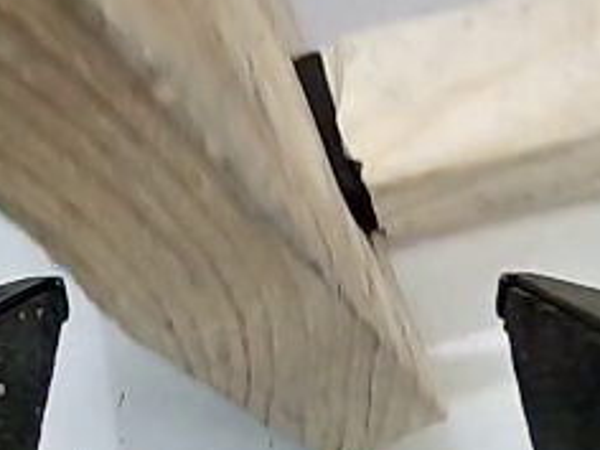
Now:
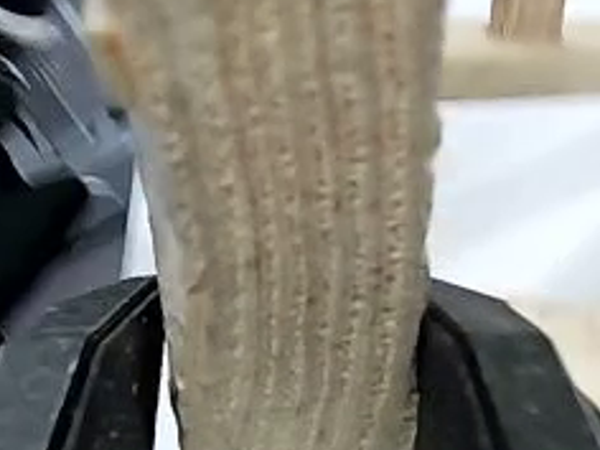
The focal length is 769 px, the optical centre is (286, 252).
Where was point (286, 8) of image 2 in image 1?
moved
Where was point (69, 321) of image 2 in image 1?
on the gripper
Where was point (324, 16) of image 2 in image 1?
moved
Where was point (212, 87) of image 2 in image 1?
moved
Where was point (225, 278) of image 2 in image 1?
moved
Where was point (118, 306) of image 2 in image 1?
on the gripper
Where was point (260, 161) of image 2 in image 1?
moved
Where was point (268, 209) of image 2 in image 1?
moved
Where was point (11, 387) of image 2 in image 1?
on the gripper
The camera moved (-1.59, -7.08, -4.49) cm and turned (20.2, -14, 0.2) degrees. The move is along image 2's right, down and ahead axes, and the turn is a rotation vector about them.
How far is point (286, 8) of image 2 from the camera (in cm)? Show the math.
Match in image 1: it moved, so can't triangulate
Depth ~ 6.2 cm
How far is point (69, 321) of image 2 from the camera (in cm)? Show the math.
Match in image 1: it moves with the camera, so can't triangulate
Depth ~ 8.1 cm
